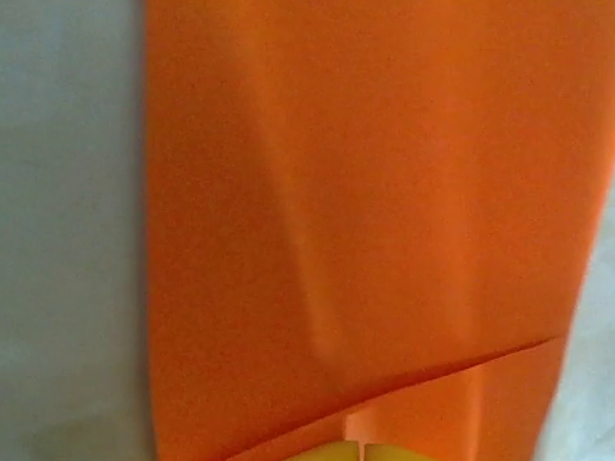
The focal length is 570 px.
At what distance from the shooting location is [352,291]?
0.09m

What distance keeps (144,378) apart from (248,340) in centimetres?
1.4

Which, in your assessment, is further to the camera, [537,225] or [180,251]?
[537,225]

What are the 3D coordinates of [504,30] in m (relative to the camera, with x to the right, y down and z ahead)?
(0.032, -0.032, 0.090)

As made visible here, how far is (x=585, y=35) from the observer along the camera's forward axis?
103 mm

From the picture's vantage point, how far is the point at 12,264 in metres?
0.06

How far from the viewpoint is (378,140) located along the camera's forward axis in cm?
8.1

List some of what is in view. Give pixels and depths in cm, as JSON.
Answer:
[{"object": "paper", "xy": [396, 173], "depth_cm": 8.4}]

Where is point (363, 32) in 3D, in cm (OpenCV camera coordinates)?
(0.7, -2.6, 7.5)

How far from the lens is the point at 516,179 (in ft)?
0.33

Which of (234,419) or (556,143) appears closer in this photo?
(234,419)

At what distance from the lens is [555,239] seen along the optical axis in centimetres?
11.3

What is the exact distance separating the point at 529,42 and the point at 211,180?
0.200 feet

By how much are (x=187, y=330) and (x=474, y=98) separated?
56mm

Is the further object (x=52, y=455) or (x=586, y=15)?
(x=586, y=15)

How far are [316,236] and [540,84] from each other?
52 millimetres

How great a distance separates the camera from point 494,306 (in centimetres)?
10.7

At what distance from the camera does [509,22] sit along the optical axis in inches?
3.56
